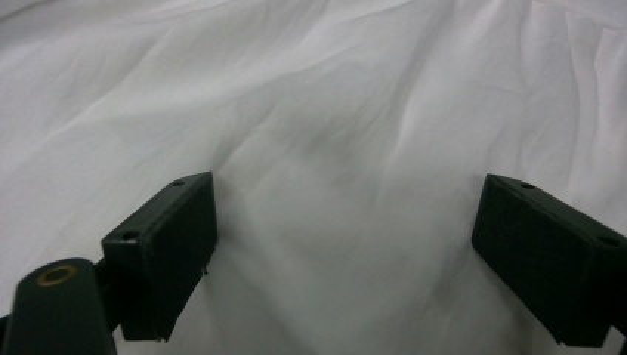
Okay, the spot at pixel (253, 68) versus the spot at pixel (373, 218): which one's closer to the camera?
The spot at pixel (373, 218).

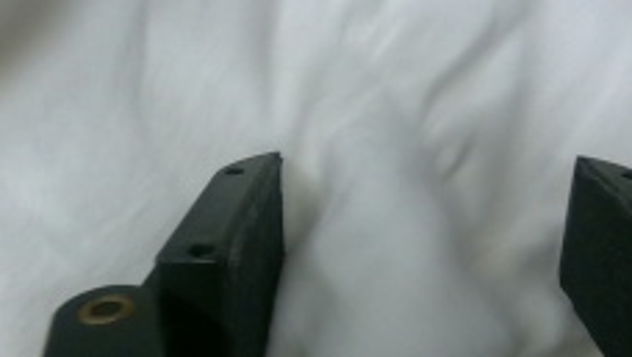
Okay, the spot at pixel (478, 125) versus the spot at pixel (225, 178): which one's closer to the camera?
The spot at pixel (225, 178).

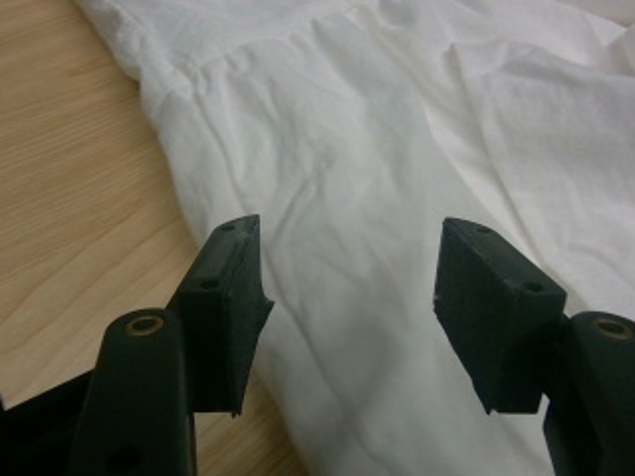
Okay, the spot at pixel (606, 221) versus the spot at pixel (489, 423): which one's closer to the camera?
The spot at pixel (489, 423).

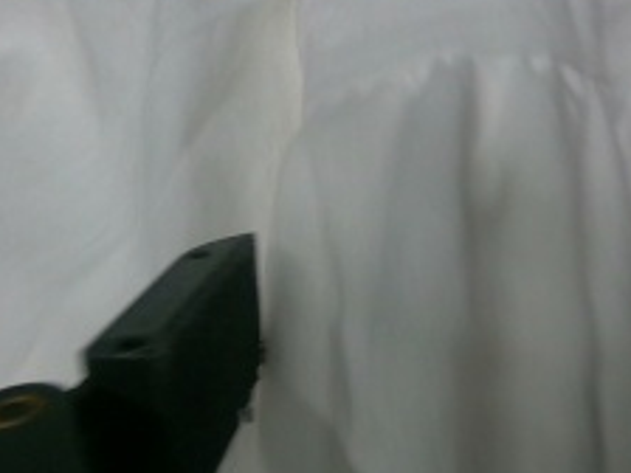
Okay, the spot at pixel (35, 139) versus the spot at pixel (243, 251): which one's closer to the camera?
The spot at pixel (243, 251).

